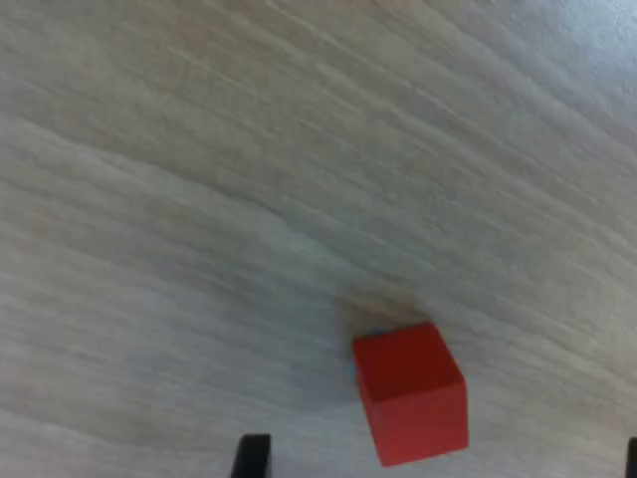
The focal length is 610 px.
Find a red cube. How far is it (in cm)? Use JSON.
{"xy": [412, 387], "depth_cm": 15.8}
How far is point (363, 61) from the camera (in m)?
0.138
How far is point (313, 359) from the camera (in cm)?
17.8
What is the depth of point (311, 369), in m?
0.180
